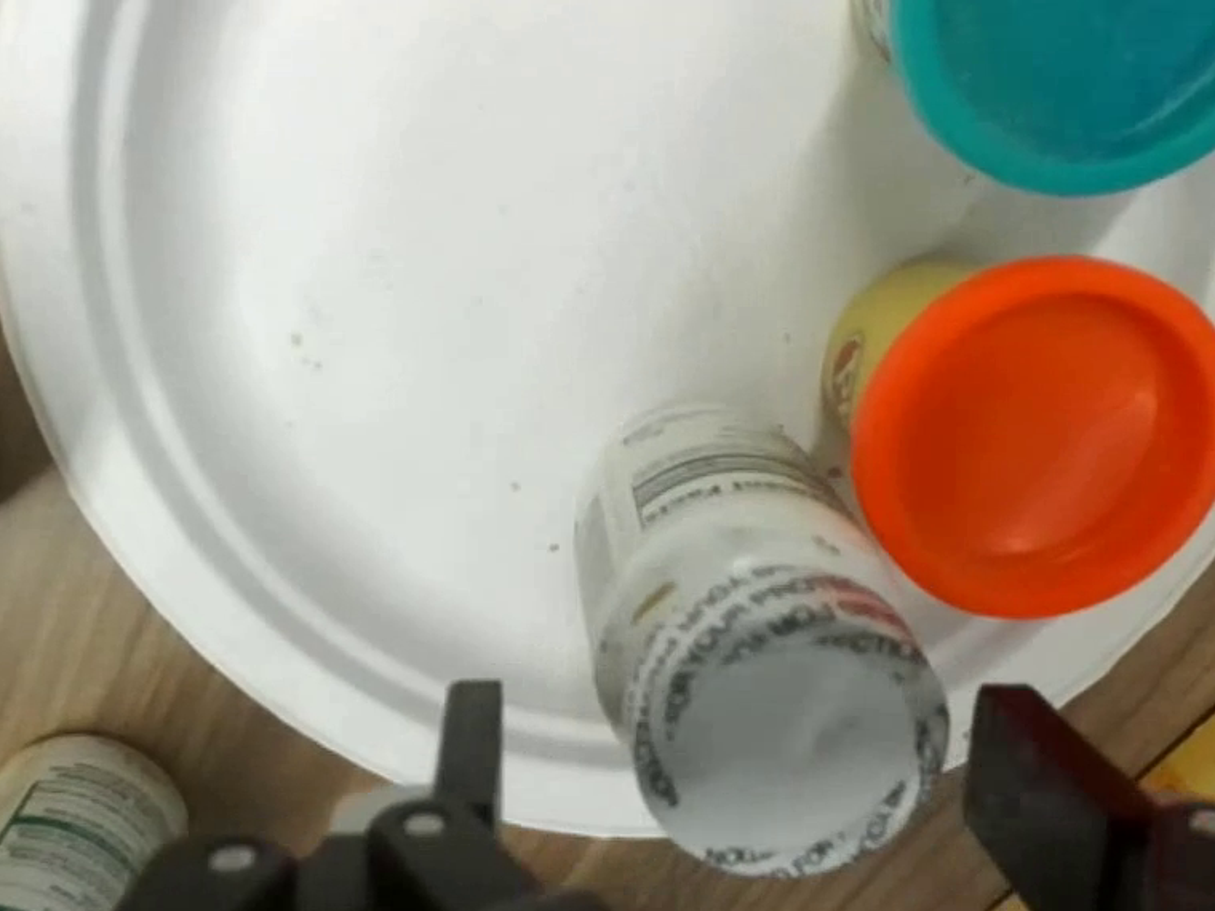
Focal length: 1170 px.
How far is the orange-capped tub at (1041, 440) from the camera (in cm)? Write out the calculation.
Actual size ≈ 5.0 cm
Edge pixels: (1025, 259), (1038, 618)
Size in the image = √((1038 − 1025)² + (618 − 259)²) = 359 px
Depth = focal length × actual size / size in the image = 1170 × 5.0 / 359 = 16.3 cm
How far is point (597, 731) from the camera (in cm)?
22.7
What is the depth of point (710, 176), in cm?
19.6
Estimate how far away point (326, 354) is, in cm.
20.6
